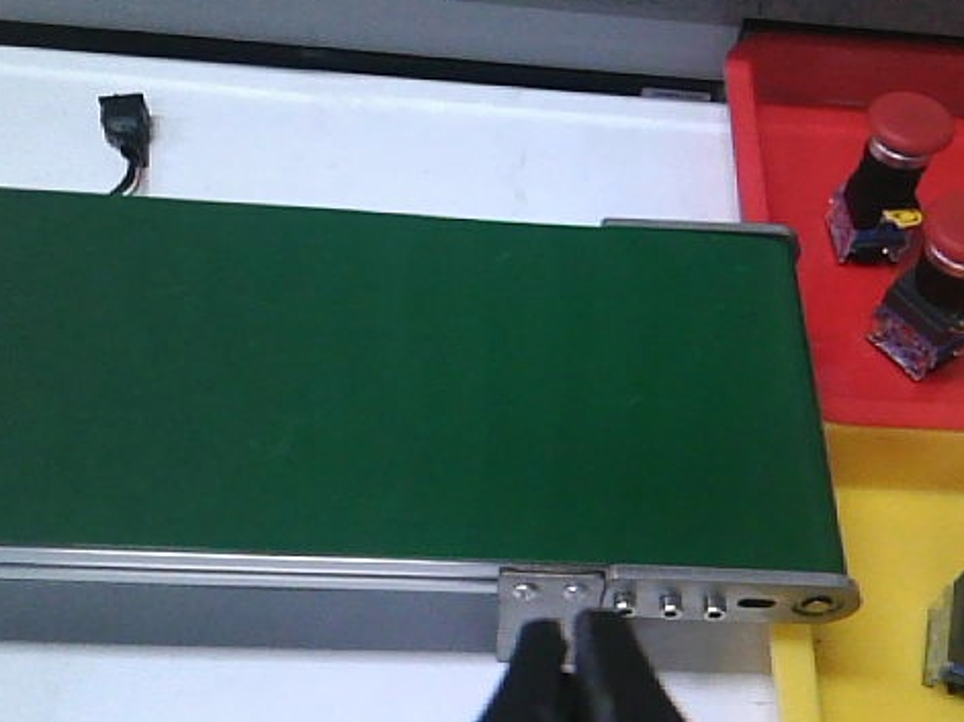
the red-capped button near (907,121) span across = 3.5cm
